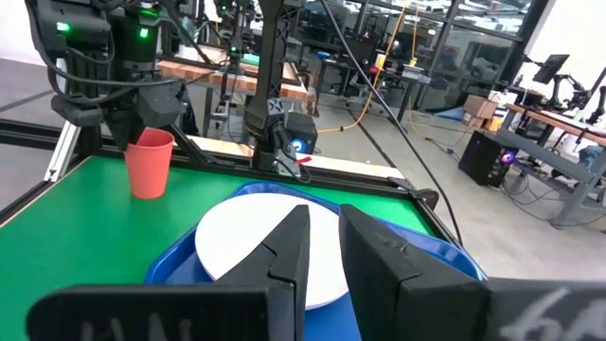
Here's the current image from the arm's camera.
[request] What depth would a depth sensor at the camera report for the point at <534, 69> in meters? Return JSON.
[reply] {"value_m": 3.93}
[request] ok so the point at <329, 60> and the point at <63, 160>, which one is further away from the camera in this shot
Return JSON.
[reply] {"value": "point at <329, 60>"}
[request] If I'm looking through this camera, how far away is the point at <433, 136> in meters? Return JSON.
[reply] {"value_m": 4.57}
